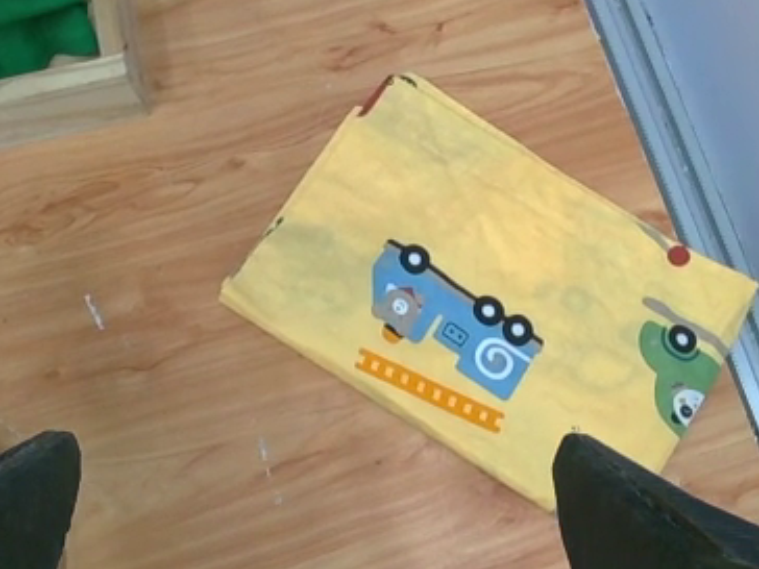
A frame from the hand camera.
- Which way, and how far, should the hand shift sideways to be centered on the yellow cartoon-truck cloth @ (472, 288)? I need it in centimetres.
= right 8.3
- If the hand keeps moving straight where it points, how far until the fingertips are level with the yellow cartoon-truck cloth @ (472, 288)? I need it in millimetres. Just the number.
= 273
